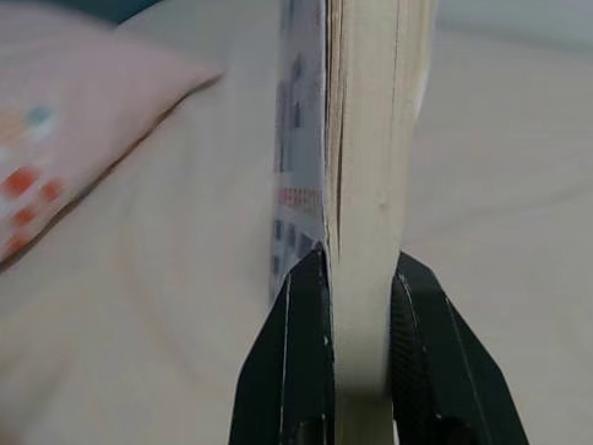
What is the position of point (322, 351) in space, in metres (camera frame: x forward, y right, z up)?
(0.071, 0.004, -0.018)

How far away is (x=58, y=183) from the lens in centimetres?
58.4

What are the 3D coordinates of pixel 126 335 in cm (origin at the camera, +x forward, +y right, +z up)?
(47.9, -15.9, -10.6)

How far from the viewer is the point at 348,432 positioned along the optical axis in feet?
0.28

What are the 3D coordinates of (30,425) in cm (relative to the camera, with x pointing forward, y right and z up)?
(43.1, -22.2, -16.9)

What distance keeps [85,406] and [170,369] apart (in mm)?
74

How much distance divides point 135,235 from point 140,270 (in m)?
0.05

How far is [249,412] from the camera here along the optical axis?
0.222ft

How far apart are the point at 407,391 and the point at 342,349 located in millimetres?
12

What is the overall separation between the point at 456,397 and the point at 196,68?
0.79 meters

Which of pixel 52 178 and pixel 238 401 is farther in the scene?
pixel 52 178

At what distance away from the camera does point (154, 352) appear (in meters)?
0.46

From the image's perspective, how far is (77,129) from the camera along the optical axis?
0.63 metres

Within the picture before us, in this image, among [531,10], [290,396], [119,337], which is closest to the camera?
[290,396]

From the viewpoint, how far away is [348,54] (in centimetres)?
8.0

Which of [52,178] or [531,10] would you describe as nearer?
[52,178]

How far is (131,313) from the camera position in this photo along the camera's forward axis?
1.626ft

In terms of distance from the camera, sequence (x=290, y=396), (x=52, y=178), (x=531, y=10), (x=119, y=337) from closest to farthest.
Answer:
(x=290, y=396) < (x=119, y=337) < (x=52, y=178) < (x=531, y=10)

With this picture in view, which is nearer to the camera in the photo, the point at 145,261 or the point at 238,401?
the point at 238,401

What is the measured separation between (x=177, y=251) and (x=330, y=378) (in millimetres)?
491

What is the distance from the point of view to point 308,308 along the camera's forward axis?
0.256 ft

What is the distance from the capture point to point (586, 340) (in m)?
0.43

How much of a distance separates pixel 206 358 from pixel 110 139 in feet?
1.14
